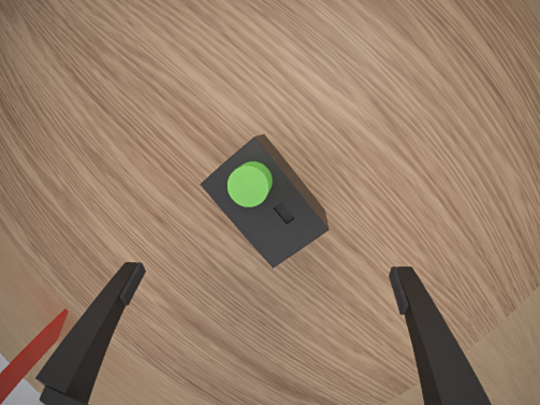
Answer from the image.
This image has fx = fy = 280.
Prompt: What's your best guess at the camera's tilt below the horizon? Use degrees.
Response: 72

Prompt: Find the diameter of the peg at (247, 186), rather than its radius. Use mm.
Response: 23

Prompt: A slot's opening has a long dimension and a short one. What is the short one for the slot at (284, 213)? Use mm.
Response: 7

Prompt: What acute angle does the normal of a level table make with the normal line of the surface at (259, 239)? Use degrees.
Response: 0

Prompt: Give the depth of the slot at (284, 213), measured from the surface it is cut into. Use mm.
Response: 3

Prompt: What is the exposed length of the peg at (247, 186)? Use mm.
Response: 17

